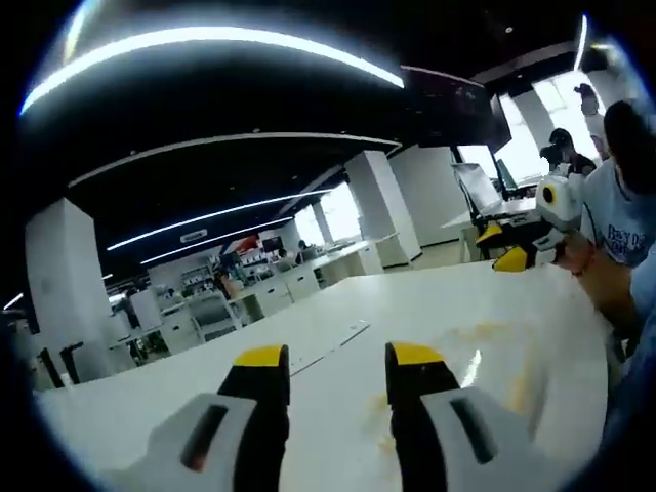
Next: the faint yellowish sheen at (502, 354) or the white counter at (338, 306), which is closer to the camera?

The faint yellowish sheen.

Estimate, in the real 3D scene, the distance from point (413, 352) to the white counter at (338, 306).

76.3cm.

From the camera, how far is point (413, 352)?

8.4cm.

